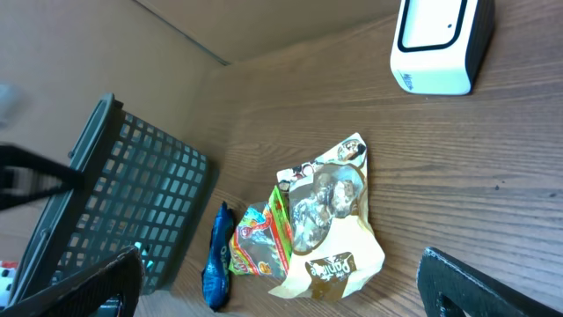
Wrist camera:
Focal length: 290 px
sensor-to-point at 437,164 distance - 13.1 inches
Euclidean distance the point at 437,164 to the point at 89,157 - 21.4 inches
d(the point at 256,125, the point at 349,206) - 14.2 inches
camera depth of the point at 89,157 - 19.6 inches
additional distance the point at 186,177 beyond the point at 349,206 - 11.3 inches
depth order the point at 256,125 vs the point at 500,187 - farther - The point at 256,125
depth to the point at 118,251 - 22.3 inches
